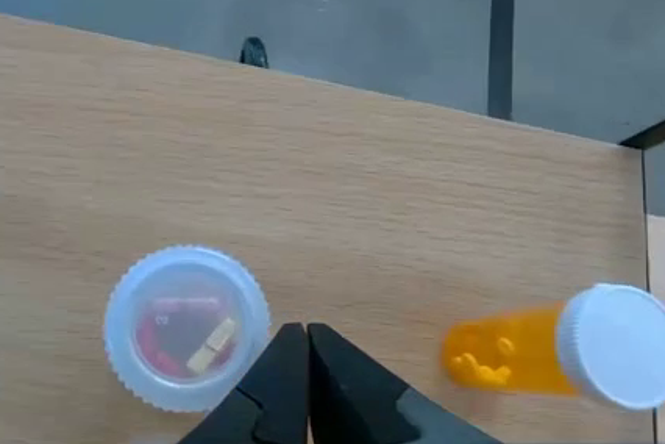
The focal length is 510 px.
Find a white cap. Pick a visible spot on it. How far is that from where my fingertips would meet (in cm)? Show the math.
Where the fingertips would meet: at (313, 344), depth ≈ 10.9 cm
White cap: at (620, 341), depth ≈ 10.4 cm
Forward = object depth - fingertip depth = 10.4 - 10.9 = -0.5 cm
Right of the fingertips ≈ 6.4 cm
Down from the fingertips ≈ -0.1 cm
Distance = √(forward² + right² + down²) = √((-0.5)² + 6.4² + (-0.1)²) = 6.4 cm
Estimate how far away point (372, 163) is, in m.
0.174
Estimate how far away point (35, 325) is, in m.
0.147
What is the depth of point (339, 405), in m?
0.076
